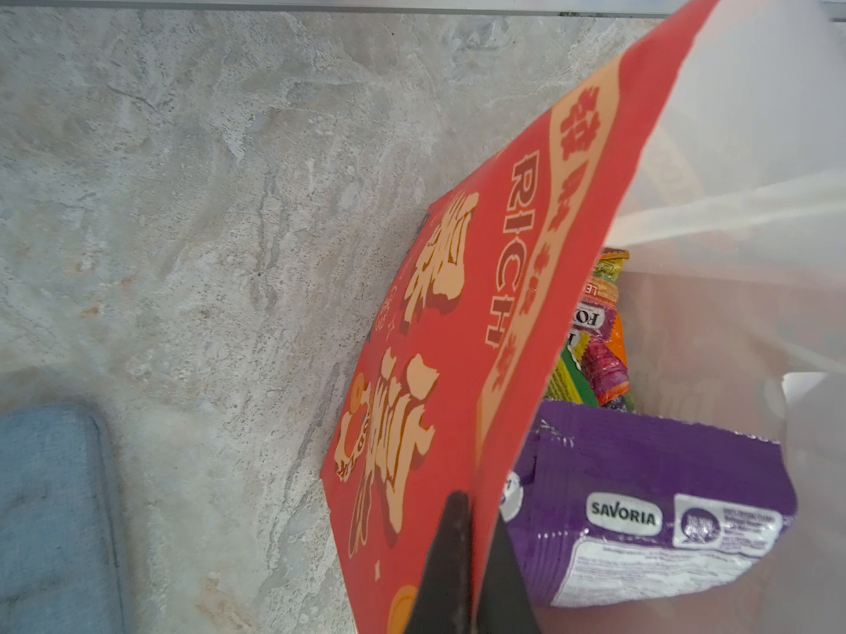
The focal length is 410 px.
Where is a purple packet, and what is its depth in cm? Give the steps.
Location: (645, 506)
Endpoints: (633, 599), (663, 418)
Apparent span = sqrt((663 - 633)^2 + (599 - 418)^2) = 183 px
True span ≈ 6.2 cm
Distance from the camera = focal length * true span / apparent span = 410 * 6.2 / 183 = 13.9 cm
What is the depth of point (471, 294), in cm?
11.2
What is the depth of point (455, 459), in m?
0.092
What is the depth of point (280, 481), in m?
0.283
